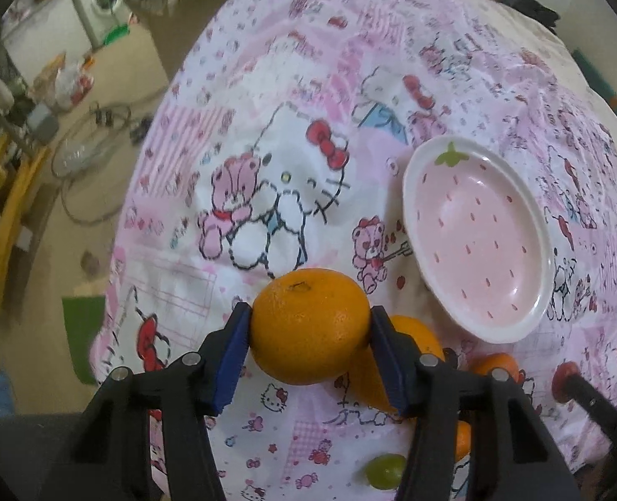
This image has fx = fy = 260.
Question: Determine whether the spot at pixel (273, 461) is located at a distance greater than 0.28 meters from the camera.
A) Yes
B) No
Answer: B

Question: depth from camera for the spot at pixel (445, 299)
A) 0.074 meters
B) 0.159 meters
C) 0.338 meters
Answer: B

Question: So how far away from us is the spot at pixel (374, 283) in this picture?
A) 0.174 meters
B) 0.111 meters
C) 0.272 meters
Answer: A

